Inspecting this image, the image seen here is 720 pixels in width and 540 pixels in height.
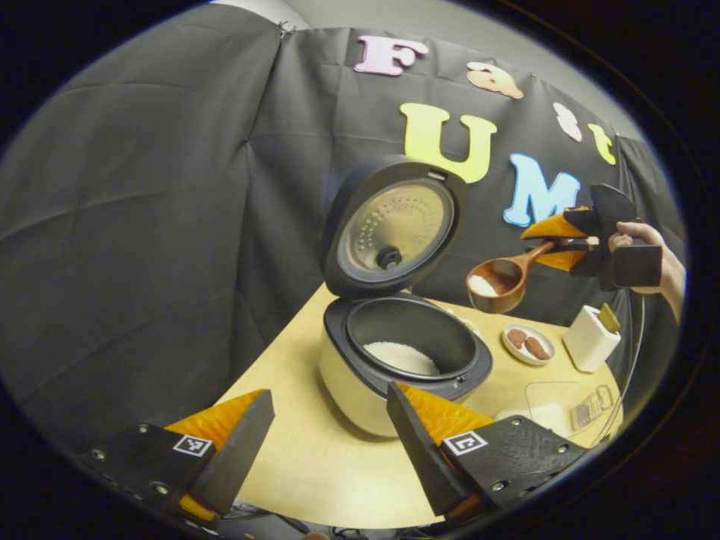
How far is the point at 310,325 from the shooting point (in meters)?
0.592

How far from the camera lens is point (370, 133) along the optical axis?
0.717 m

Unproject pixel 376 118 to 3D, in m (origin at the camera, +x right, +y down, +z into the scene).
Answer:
(0.077, -0.609, 0.696)

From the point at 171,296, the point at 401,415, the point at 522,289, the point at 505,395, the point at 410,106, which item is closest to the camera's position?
the point at 401,415

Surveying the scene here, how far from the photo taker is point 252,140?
0.725 meters

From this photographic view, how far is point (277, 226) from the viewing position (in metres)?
0.836

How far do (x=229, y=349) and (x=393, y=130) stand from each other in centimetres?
113.6

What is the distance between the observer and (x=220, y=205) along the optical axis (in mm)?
672

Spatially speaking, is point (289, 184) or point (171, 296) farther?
point (289, 184)

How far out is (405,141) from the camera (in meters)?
0.718

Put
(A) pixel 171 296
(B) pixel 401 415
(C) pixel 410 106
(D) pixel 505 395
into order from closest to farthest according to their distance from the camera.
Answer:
(B) pixel 401 415 → (D) pixel 505 395 → (A) pixel 171 296 → (C) pixel 410 106

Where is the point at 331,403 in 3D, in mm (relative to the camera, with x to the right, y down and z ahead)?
(-45, 269, 365)

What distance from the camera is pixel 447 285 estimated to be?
0.856m

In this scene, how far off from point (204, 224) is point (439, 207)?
0.669 metres

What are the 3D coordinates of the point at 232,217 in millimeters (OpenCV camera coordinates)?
(-439, -212, 733)

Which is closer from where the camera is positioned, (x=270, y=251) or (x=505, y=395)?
(x=505, y=395)

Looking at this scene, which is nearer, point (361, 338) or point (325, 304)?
point (361, 338)

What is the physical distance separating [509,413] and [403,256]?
0.455 metres

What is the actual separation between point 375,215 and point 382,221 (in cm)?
2.1

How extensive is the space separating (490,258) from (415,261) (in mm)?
535

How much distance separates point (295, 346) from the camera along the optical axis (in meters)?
0.502

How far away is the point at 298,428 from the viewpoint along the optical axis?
0.969 feet

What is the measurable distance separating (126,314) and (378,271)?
665 millimetres
